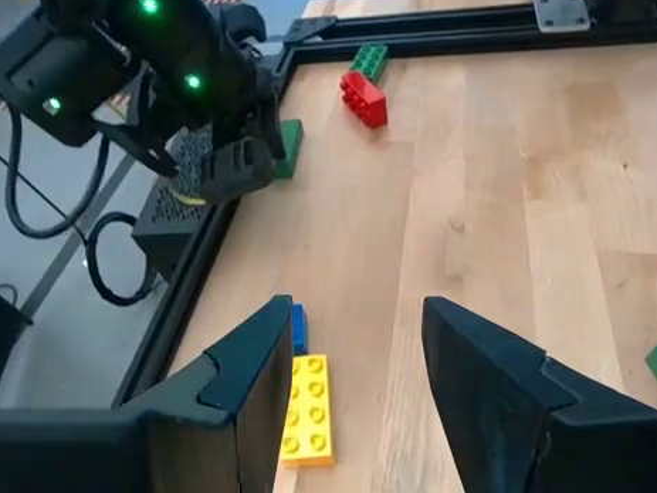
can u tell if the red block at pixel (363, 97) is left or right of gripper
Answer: right
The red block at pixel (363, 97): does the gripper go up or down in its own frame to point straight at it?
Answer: up
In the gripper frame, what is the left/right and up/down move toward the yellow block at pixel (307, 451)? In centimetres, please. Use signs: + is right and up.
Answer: [-1.7, -14.9]
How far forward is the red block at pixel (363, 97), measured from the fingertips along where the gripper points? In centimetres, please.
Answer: 38.4
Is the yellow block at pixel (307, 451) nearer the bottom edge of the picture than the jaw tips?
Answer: yes
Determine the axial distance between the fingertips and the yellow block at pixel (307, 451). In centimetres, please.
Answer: 11.2
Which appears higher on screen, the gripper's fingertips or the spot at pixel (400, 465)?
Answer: the gripper's fingertips
